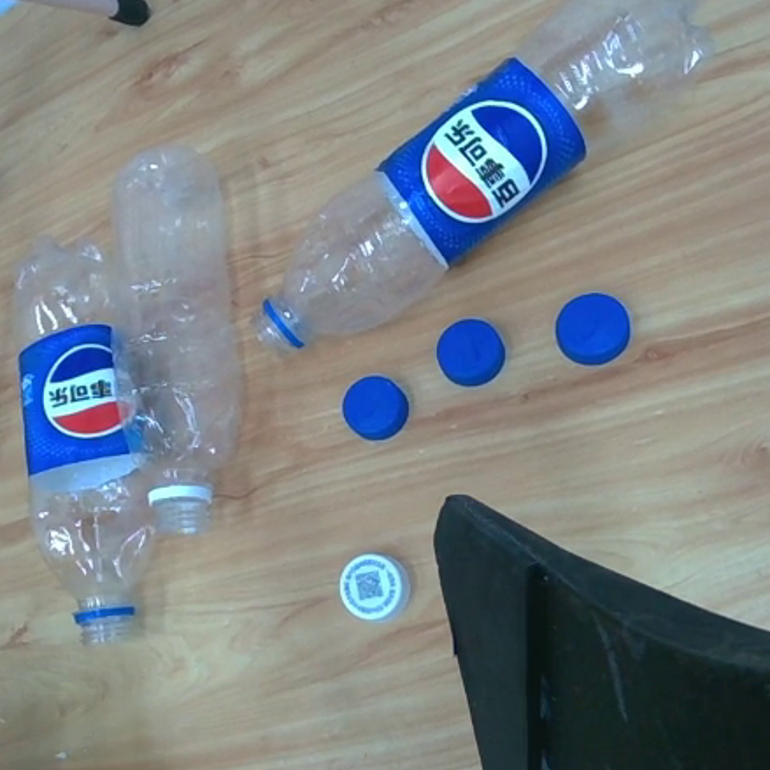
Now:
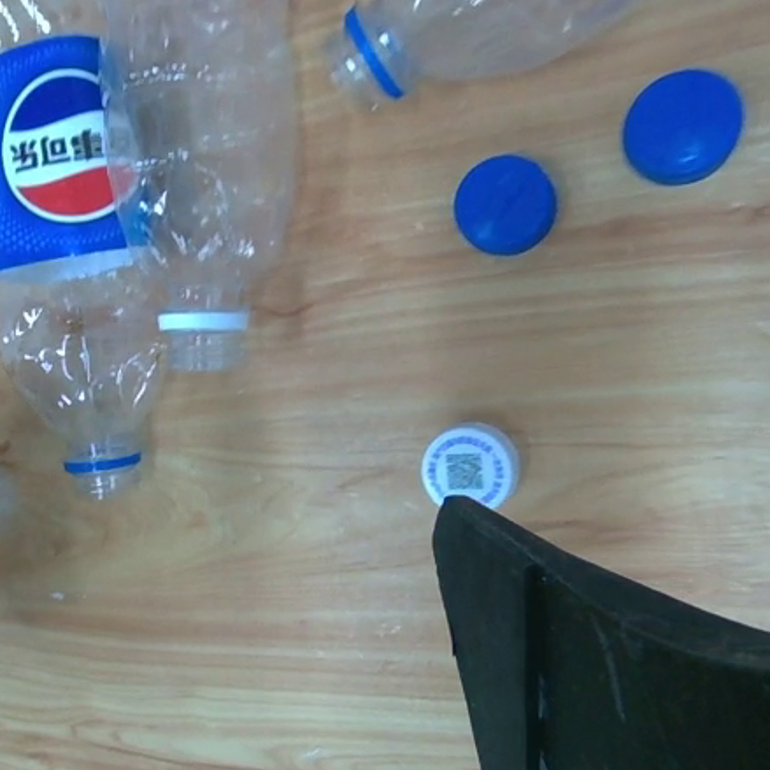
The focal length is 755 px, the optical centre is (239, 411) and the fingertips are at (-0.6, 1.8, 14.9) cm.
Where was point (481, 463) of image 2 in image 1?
[379, 577]
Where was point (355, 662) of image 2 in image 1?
[308, 765]
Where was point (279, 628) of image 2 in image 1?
[246, 748]
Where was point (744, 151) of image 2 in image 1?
[509, 363]
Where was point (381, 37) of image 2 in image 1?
[285, 313]
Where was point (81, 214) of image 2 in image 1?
[97, 432]
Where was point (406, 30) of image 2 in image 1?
[299, 306]
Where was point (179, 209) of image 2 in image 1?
[163, 420]
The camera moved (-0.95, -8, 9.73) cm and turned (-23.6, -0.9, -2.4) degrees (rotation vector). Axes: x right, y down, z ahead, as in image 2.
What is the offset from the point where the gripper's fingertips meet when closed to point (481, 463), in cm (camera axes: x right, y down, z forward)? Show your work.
In image 1: (379, 577)
Lens distortion: small
Corrected for the turn = (379, 577) rotated by (23.6, 0.9, 2.4) degrees = (390, 268)
Parallax in y = 268 - 463 = -195 px
Pixels from centre = 268 - 411 = -143 px
Depth = (focal length * move down - pixels from centre * move ahead) / parallax = (755 * (-8) - (-143) * 9.73) / (-195) = (-6040 - (-1391.39)) / (-195) = -4648.61 / (-195) = 23.8 cm
Right of the camera = (x - centre x) * depth / focal length = (481 - 239) * 23.8 / 755 = 7.6 cm
Down from the camera = (y - centre y) * depth / focal length = (463 - 411) * 23.8 / 755 = 1.6 cm
From the fingertips = (right, down, depth) - fingertips = (7.6, 1.6, 23.8) - (-0.6, 1.8, 14.9) = (8.2, -0.2, 8.9) cm
Is that point where the fingertips would close? no
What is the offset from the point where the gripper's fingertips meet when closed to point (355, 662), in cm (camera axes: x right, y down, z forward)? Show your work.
In image 1: (308, 765)
Lens distortion: small
Corrected for the turn = (308, 765) rotated by (23.6, 0.9, 2.4) degrees = (306, 434)
Parallax in y = 434 - 662 = -228 px
Pixels from centre = 434 - 411 = 23 px
Depth = (focal length * move down - pixels from centre * move ahead) / parallax = (755 * (-8) - 23 * 9.73) / (-228) = (-6040 - 223.79) / (-228) = -6263.79 / (-228) = 27.5 cm
Right of the camera = (x - centre x) * depth / focal length = (355 - 239) * 27.5 / 755 = 4.2 cm
Down from the camera = (y - centre y) * depth / focal length = (662 - 411) * 27.5 / 755 = 9.1 cm
From the fingertips = (right, down, depth) - fingertips = (4.2, 9.1, 27.5) - (-0.6, 1.8, 14.9) = (4.8, 7.3, 12.6) cm
Is that point where the fingertips would close? no
